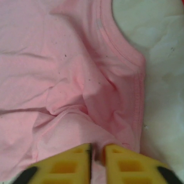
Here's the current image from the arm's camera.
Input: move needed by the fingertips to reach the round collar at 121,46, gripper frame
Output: Right by 0.030 metres / up by 0.044 metres / forward by 0.121 metres
